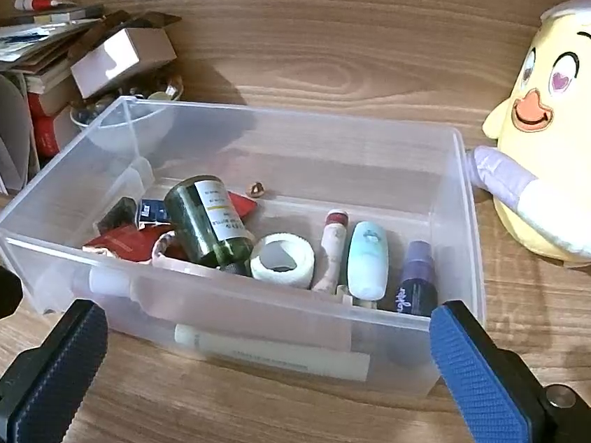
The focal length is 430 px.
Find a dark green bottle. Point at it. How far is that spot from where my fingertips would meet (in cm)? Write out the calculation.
Where the fingertips would meet: at (268, 313), depth ≈ 12.9 cm
Dark green bottle: at (207, 221), depth ≈ 24.9 cm
Ahead = object depth - fingertip depth = 24.9 - 12.9 = 12.0 cm
Right of the fingertips ≈ -3.4 cm
Down from the fingertips ≈ -2.1 cm
Total distance = √(ahead² + right² + down²) = √(12.0² + (-3.4)² + (-2.1)²) = 12.6 cm
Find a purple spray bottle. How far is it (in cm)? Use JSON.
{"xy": [414, 280], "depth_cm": 23.7}
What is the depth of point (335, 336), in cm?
17.9
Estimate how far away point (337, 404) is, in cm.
20.6
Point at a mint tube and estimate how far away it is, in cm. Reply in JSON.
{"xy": [366, 259], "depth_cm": 25.3}
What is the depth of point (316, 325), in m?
0.18
